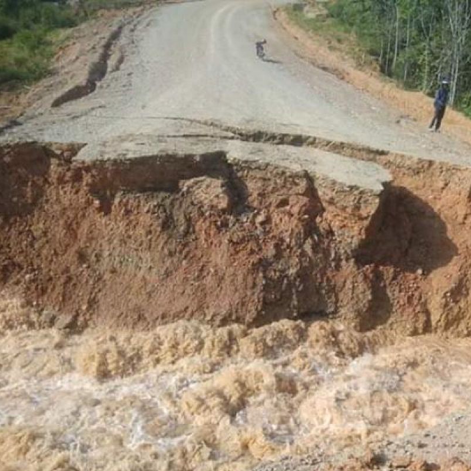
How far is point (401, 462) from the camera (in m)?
7.281
